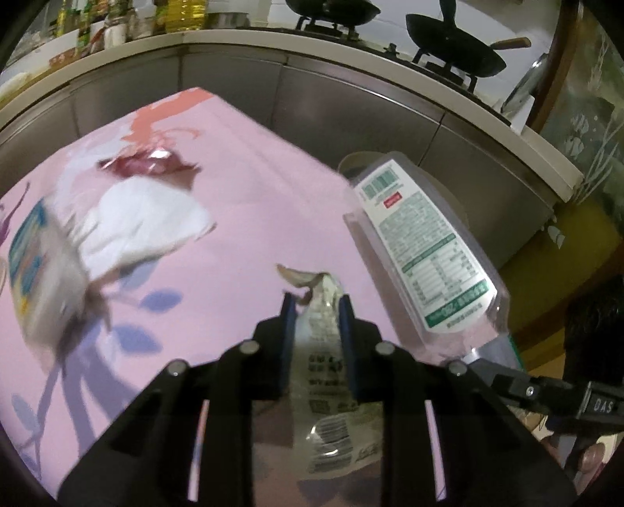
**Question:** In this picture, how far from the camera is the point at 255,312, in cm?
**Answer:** About 14.2 cm.

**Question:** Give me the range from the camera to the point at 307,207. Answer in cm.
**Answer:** About 20.3 cm.

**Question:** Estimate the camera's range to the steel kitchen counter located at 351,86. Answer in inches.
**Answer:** About 16.9 in.

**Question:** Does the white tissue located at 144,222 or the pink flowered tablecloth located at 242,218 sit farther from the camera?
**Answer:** The pink flowered tablecloth.

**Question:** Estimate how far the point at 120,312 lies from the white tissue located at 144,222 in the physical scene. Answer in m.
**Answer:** About 0.063 m.

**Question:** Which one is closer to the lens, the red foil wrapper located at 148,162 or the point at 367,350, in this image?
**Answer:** The point at 367,350.

